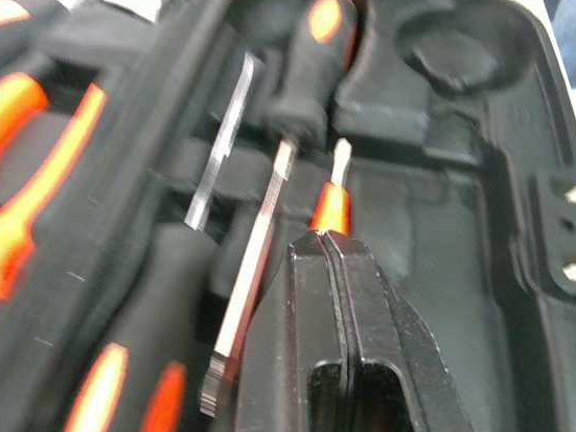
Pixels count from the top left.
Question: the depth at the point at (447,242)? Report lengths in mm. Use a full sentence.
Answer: The point at (447,242) has a depth from the camera of 143 mm.

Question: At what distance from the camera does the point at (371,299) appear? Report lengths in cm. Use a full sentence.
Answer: Relative to the camera, the point at (371,299) sits at a depth of 7 cm.

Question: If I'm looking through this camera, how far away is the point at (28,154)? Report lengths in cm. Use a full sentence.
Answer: From where the picture was taken, the point at (28,154) is about 14 cm away.

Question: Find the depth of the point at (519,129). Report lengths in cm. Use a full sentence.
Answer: In camera coordinates, the point at (519,129) has a depth of 15 cm.

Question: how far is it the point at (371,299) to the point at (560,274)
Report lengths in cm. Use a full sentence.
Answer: The 3D distance between the point at (371,299) and the point at (560,274) comes to 8 cm.

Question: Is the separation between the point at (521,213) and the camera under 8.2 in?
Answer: Yes

